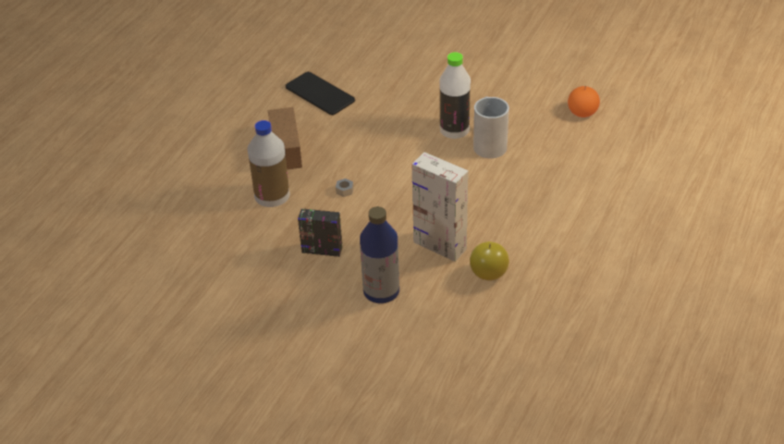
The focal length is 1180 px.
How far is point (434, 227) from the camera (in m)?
2.120
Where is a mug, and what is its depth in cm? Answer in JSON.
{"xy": [491, 127], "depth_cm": 229.9}
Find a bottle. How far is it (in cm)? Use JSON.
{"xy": [379, 258], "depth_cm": 199.8}
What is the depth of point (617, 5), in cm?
274.1
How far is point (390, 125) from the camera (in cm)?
244.0
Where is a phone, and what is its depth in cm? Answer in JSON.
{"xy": [320, 92], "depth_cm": 251.5}
